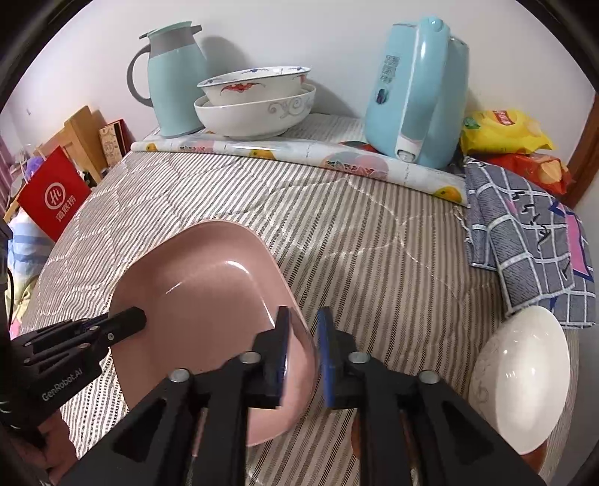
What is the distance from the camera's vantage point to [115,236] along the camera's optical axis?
0.791ft

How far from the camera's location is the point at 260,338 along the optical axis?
89 mm

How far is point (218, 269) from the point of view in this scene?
16.8cm

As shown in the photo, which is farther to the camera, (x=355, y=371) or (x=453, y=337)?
(x=453, y=337)

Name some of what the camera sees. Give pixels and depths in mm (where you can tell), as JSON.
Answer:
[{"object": "white bowl", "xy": [520, 378]}, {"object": "checked cloth", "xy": [524, 224]}, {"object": "teal jug", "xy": [174, 79], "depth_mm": 269}, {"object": "blue kettle", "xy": [416, 94], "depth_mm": 159}, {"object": "pink square plate", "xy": [198, 292], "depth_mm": 161}]

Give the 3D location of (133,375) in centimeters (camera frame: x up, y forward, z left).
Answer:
(-8.7, 11.6, 12.4)

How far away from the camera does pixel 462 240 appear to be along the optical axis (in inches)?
8.62

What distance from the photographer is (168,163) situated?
319 millimetres

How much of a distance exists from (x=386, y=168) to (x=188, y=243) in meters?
0.224

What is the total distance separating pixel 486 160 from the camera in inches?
10.11

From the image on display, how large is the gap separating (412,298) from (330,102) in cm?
38.4

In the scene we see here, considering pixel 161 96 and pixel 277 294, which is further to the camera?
pixel 161 96

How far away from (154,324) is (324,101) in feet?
1.467

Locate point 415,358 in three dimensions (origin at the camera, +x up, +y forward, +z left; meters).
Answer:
(-0.085, 0.160, -0.091)

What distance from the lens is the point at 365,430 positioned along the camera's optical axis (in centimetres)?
4.5

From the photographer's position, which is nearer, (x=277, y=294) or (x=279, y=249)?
(x=277, y=294)

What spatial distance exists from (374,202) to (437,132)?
128mm

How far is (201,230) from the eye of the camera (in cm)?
15.2
